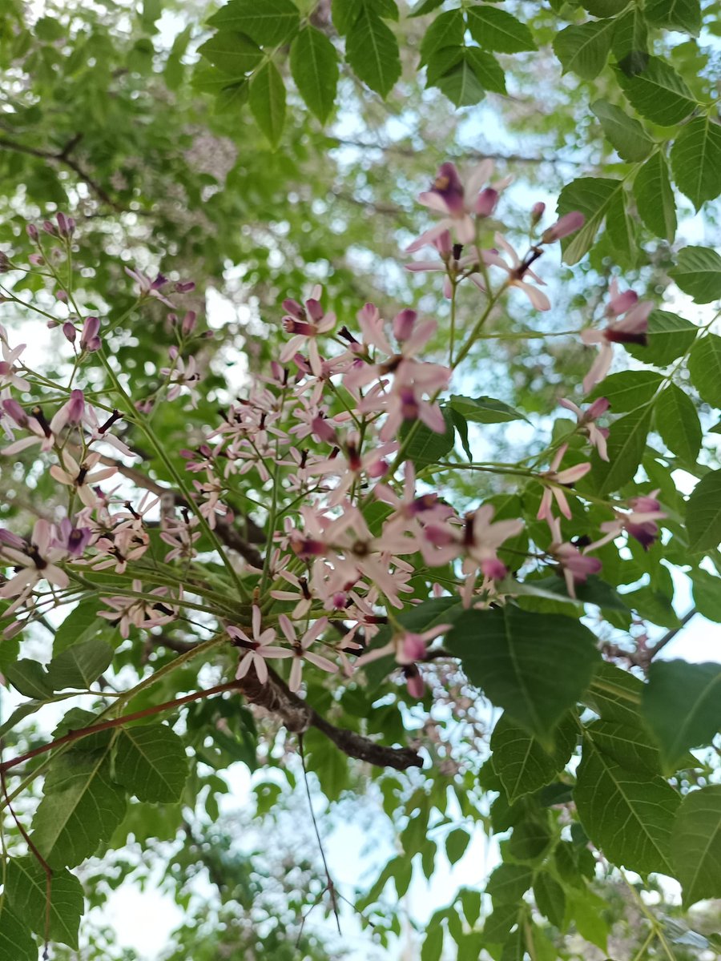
**Question:** The pink flower at (616, 331) — how long is it? Tell me briefly.
**Answer:** Approximately 1.9 centimetres.

**Question:** Determine the physical width of the small green leaflet at (525, 663). Tell me briefly.
**Answer:** It measures about 2.2 centimetres.

**Question:** I'd like the distance from the camera to the small green leaflet at (525, 663). Tell me briefly.
**Answer:** The camera is 15.8 centimetres from the small green leaflet at (525, 663).

